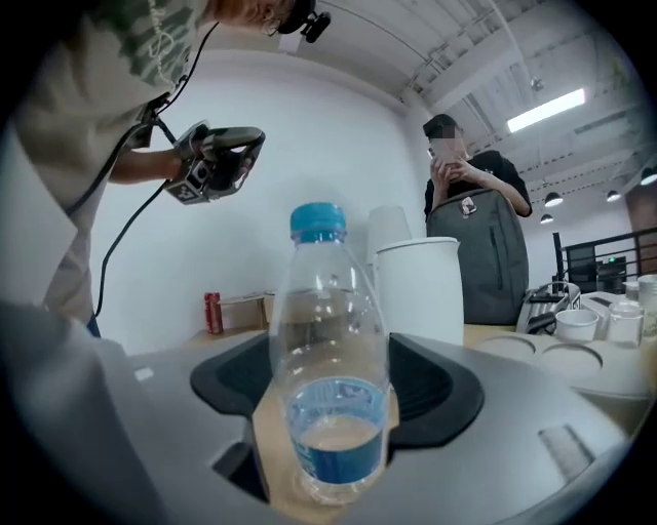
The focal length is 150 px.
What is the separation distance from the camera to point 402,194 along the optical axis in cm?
100.9

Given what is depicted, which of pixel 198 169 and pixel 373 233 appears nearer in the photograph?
pixel 198 169

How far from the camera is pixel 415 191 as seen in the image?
1.091 meters

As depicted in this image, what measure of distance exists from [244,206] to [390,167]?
1015 millimetres

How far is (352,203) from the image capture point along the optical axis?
804mm

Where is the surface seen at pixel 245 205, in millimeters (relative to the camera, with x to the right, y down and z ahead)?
(-352, -227, 577)

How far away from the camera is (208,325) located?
0.419m

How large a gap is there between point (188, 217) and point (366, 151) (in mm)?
1096

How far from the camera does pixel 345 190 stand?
796 mm

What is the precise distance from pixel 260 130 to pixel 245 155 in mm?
47

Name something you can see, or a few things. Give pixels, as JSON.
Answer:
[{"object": "person", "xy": [472, 175]}]

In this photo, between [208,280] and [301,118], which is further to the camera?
[301,118]

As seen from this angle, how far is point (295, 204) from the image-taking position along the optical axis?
66.7 centimetres

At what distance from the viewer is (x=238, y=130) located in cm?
18.4

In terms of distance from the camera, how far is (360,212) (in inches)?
32.26

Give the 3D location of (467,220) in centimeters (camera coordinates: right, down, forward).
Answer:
(41.8, -12.0, 37.6)

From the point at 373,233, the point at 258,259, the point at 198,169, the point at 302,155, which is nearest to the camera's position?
the point at 198,169

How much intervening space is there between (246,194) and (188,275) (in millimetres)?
400
